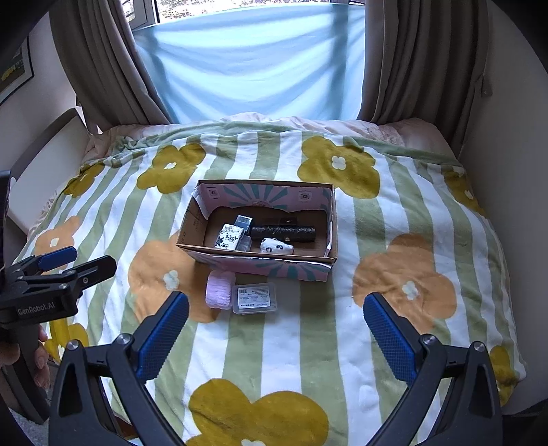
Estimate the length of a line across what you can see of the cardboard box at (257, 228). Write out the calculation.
Real span ≈ 20.5 cm
Endpoints: (255, 273), (260, 180)
Span in the image = √((260 − 255)² + (273 − 180)²) = 93 px
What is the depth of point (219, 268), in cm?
47.0
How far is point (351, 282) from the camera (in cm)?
43.6
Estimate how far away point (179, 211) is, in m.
0.55
